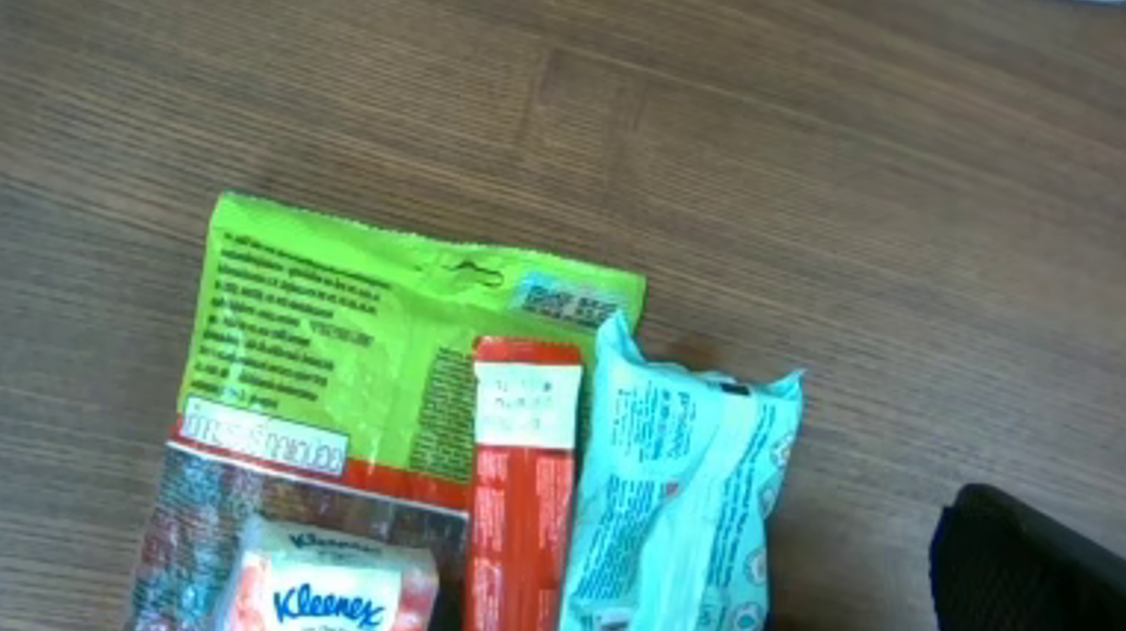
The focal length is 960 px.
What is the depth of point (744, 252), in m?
0.340
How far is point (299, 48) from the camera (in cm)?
31.1
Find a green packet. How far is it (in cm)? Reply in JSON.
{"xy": [319, 437], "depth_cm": 27.8}
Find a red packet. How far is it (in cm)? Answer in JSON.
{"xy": [529, 372], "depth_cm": 28.9}
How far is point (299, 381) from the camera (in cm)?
27.8
